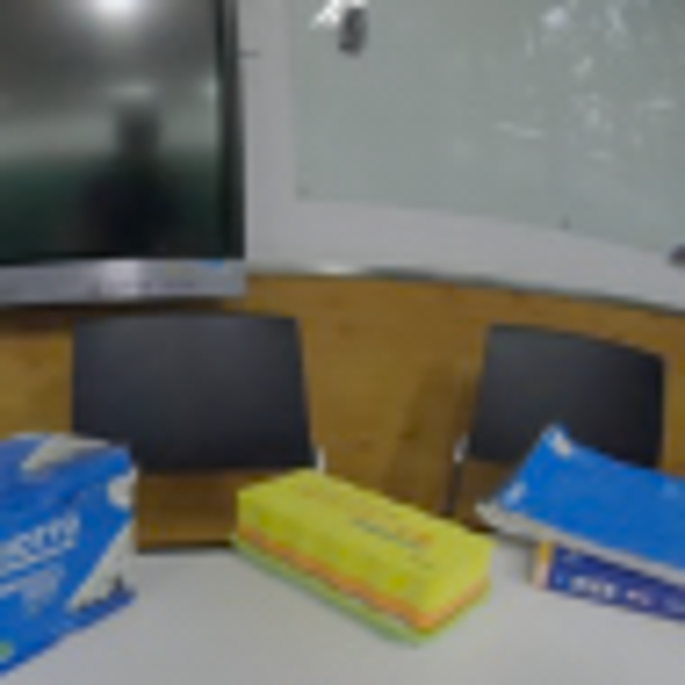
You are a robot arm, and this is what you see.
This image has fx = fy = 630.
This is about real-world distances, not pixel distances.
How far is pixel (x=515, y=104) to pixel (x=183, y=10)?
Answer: Around 0.83 metres, point to point.
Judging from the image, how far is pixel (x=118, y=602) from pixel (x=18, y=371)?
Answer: The distance is about 1.09 metres.
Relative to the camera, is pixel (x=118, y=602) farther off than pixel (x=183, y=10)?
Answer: no
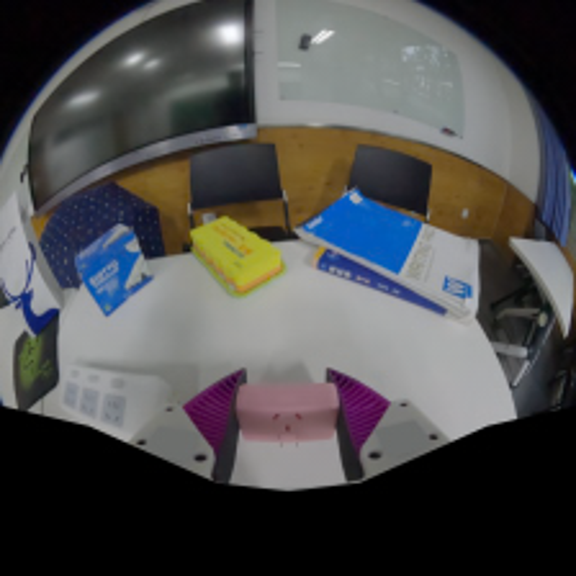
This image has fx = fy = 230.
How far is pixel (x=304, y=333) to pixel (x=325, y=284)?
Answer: Around 0.09 metres, point to point.
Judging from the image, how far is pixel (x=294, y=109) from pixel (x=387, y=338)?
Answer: The distance is about 1.27 metres.
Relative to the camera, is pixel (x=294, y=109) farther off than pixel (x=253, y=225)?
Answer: no
